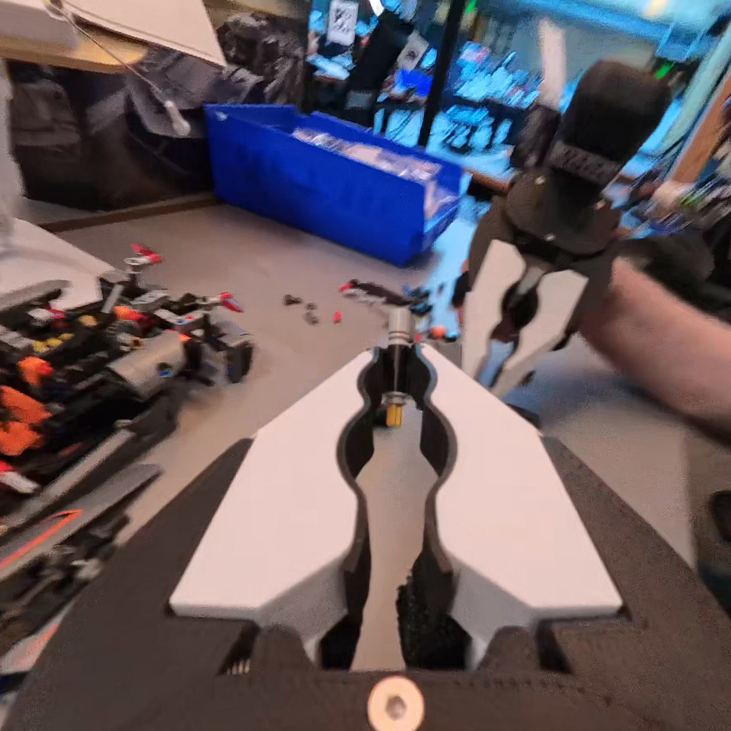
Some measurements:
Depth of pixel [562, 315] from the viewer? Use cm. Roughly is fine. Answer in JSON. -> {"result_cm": 27}
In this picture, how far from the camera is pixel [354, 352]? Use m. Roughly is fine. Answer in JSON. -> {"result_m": 0.39}
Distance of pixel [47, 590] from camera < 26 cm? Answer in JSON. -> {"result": true}
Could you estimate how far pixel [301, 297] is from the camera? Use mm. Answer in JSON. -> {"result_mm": 447}
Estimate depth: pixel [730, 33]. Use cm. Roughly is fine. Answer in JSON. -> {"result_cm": 463}
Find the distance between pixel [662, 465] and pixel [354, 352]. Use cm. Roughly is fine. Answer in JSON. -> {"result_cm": 27}
